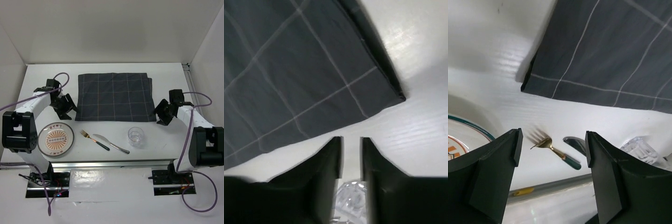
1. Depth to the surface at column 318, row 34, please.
21.0 cm
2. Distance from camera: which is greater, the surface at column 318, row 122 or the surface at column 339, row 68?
the surface at column 318, row 122
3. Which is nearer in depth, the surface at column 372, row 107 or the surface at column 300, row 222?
the surface at column 300, row 222
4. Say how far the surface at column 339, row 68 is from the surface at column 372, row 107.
5.2 cm
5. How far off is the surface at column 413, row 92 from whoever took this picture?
18.9 cm
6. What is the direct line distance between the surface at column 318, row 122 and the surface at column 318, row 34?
10.4 cm
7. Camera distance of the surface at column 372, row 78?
19.4 cm
